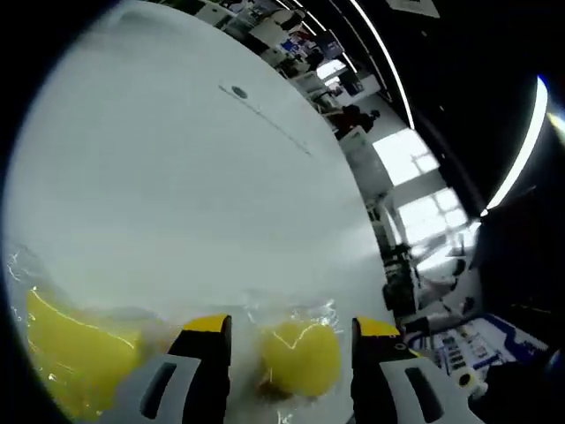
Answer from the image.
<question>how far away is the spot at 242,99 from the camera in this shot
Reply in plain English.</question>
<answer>From the viewpoint of this photo, the spot at 242,99 is 0.277 meters away.</answer>
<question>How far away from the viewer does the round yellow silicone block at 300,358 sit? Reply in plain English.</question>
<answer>The round yellow silicone block at 300,358 has a depth from the camera of 0.122 meters.</answer>
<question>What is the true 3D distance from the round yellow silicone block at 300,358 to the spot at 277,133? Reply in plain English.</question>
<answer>distance from the round yellow silicone block at 300,358 to the spot at 277,133 is roughly 0.361 meters</answer>
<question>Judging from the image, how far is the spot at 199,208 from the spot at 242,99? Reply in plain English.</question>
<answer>As the crow flies, the spot at 199,208 to the spot at 242,99 is 0.258 meters.</answer>
